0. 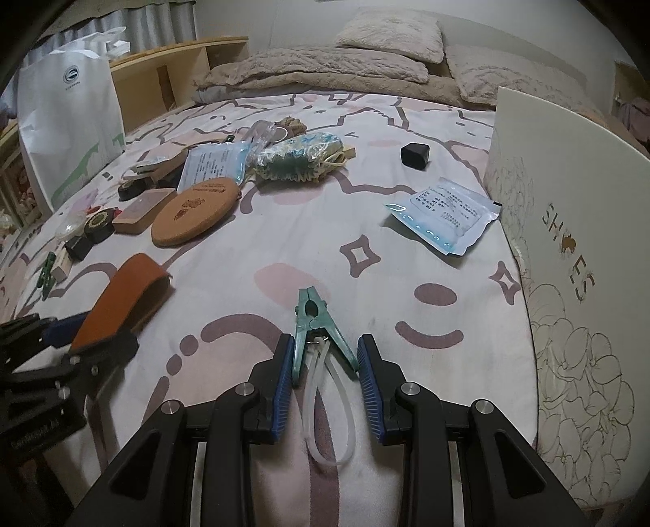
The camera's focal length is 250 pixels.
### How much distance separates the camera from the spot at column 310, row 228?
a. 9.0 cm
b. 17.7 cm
b

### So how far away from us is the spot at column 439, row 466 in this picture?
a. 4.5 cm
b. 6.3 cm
a

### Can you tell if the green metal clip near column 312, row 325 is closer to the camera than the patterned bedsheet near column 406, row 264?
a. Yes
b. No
a

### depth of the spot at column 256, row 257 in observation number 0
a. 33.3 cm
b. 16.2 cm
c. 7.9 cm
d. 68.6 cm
b

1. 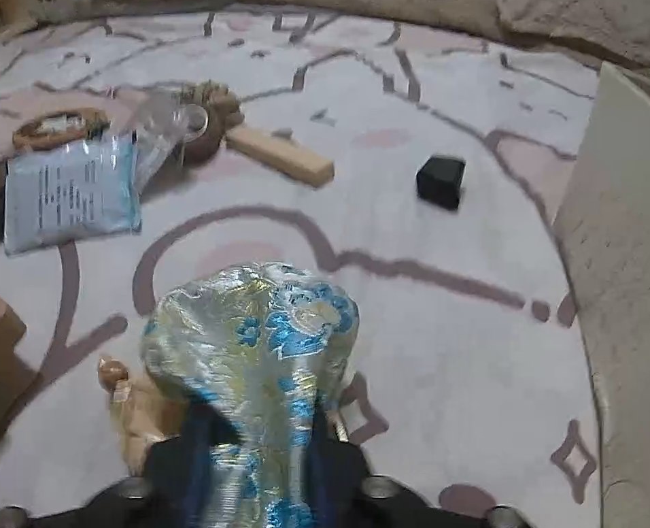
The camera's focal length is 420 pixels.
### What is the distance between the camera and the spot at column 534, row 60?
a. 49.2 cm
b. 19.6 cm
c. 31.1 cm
a

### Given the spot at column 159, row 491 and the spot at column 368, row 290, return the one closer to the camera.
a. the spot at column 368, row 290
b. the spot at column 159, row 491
b

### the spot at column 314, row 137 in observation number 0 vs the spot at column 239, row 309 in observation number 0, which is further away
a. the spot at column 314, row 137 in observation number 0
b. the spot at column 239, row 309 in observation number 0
a

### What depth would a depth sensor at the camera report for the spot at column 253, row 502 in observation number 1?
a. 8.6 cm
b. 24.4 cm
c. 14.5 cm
a

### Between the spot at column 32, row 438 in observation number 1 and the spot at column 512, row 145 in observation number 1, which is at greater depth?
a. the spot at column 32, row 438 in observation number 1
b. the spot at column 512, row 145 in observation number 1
b

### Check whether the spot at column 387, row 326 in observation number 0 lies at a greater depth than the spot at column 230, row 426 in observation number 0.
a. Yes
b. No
a

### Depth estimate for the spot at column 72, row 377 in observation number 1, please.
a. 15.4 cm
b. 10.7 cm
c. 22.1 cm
a

